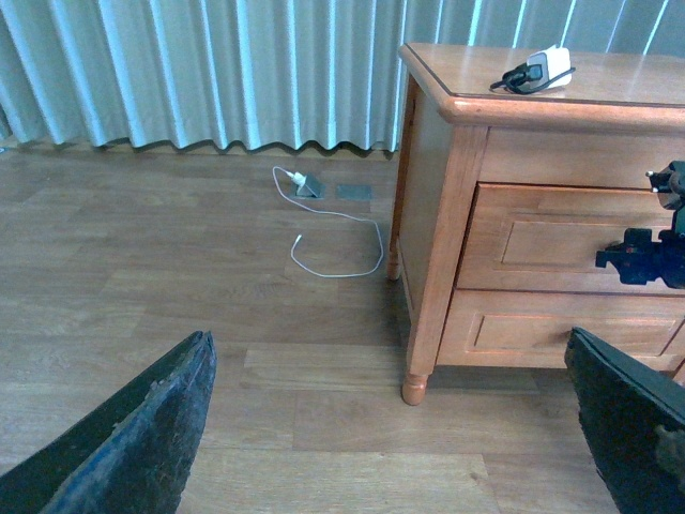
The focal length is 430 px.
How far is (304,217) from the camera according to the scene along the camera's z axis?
1.27 metres

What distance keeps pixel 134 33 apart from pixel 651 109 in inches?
62.58

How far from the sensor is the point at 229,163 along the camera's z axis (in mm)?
1616

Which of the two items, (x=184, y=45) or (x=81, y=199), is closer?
(x=81, y=199)

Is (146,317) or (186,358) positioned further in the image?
(146,317)

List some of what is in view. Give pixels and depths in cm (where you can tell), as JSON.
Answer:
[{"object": "thin white cable", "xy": [338, 276]}, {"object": "charger", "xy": [541, 70], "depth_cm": 42.6}, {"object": "nightstand", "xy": [450, 107], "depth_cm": 42.0}, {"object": "curtains", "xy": [215, 75], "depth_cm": 153.2}]

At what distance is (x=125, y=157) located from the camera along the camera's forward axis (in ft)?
5.30

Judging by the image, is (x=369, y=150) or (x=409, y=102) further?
(x=369, y=150)

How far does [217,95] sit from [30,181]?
69.5 cm

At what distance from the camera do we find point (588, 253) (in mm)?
532

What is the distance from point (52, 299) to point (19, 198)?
0.60 meters

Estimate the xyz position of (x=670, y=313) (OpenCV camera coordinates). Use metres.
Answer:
(0.453, 0.069, 0.583)

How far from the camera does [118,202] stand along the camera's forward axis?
51.67 inches

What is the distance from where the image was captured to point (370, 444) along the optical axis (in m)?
0.66

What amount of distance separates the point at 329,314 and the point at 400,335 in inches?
6.29

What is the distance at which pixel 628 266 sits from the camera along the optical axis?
47.7cm

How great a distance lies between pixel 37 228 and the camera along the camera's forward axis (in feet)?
3.83

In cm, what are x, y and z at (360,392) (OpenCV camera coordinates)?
(3.1, 22.5, 74.6)
